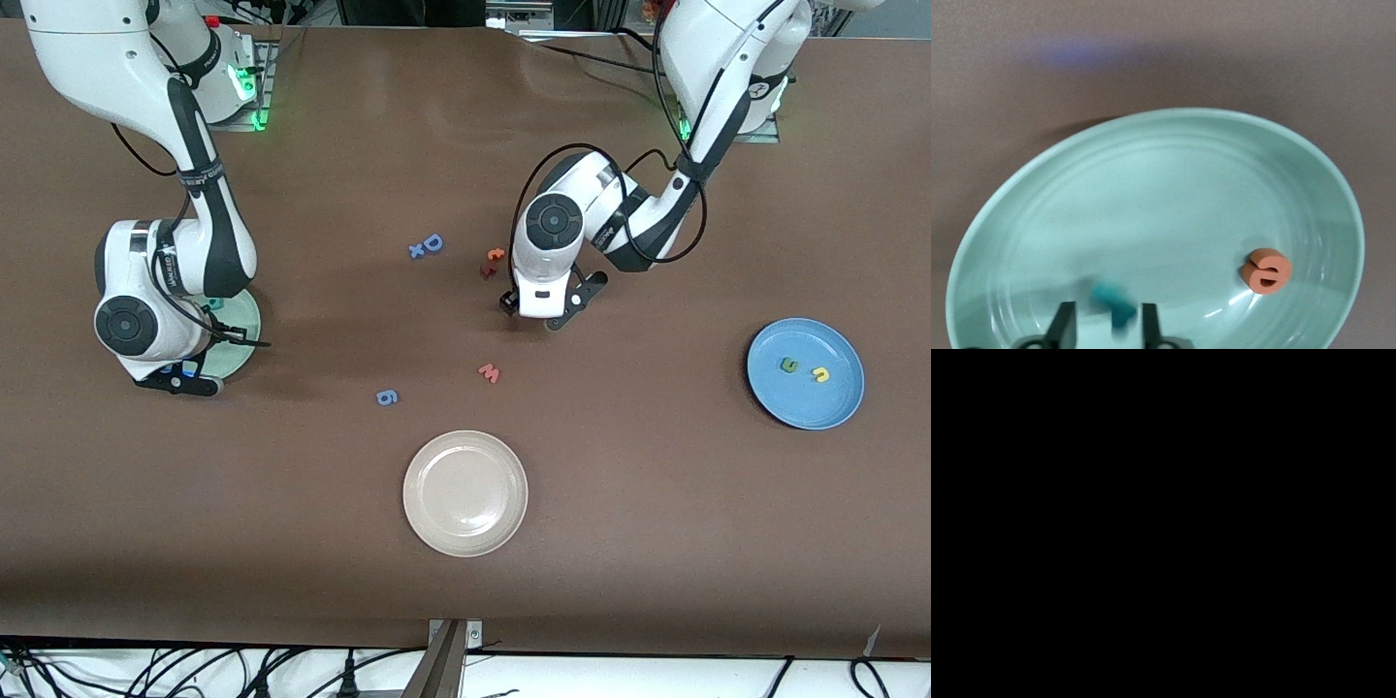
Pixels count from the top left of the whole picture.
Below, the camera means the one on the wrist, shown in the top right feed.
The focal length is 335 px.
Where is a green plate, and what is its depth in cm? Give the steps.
Location: (1156, 192)
Opposite edges: (947, 284), (1362, 230)
Apparent size = sqrt((1362 - 947)**2 + (284 - 230)**2) = 418 px
Actual size ~ 18.3 cm
Depth = focal length * actual size / apparent size = 335 * 18.3 / 418 = 14.7 cm
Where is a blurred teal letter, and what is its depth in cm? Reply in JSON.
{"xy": [1116, 305], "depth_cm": 17.7}
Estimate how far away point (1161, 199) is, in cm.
15.6
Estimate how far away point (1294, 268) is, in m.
0.182
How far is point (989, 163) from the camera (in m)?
0.143
